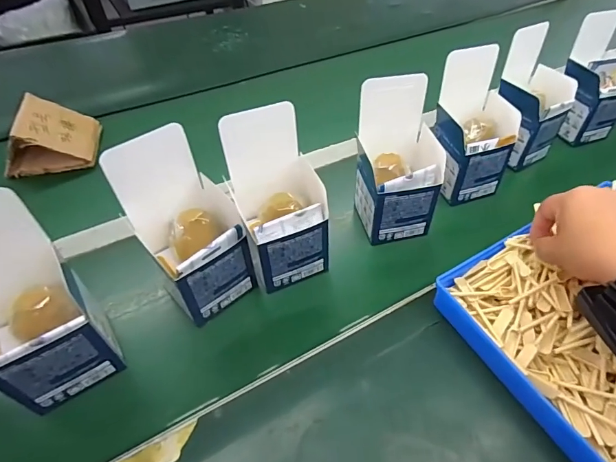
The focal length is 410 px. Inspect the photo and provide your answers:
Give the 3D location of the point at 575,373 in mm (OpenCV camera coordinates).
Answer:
(253, 135, 363)

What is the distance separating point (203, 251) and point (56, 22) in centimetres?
241.1

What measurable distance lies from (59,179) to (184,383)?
39.1cm

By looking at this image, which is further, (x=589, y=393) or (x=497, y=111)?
(x=497, y=111)

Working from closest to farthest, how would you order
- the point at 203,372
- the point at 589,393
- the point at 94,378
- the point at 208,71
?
the point at 589,393 < the point at 94,378 < the point at 203,372 < the point at 208,71

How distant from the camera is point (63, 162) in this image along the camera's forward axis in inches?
24.75

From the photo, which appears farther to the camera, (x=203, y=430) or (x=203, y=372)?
(x=203, y=372)

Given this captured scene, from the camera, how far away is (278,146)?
1.469ft

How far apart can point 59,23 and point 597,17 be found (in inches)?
97.24

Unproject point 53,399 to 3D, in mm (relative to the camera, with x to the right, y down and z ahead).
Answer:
(-234, 156, 398)

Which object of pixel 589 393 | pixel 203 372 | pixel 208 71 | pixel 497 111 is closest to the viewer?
pixel 589 393

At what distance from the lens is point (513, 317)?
0.40 metres

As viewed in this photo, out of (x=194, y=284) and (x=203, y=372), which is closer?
(x=194, y=284)

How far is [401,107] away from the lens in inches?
18.64

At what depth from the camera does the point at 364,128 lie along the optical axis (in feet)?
1.59

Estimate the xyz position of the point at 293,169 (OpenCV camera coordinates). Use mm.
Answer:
(-15, -70, 467)

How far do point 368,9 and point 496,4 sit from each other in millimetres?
358

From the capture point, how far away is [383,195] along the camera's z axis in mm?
460

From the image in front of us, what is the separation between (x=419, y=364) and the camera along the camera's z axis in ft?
1.34

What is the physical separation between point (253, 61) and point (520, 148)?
0.56 metres

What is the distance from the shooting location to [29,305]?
1.228 feet

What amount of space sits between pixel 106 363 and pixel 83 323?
0.07 m

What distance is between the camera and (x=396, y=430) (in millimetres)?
369
